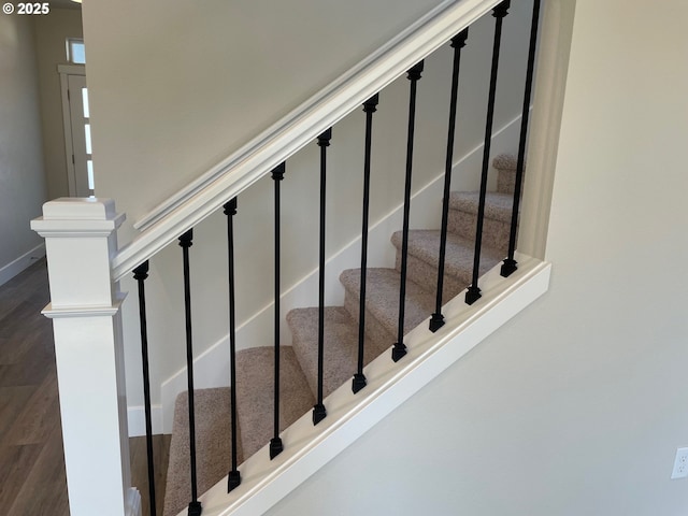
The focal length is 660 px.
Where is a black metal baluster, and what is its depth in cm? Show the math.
Location: (447, 174)
Edge pixels: (434, 331), (462, 30)
Size in the image = √((462 - 434)² + (331 - 30)²) = 302 px
Physical size ≈ 81.4 cm
Depth = focal length · physical size / size in the image = 660 · 81.4 / 302 = 177.9 cm
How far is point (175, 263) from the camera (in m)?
2.623
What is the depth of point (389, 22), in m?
2.625
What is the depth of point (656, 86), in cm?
175.8
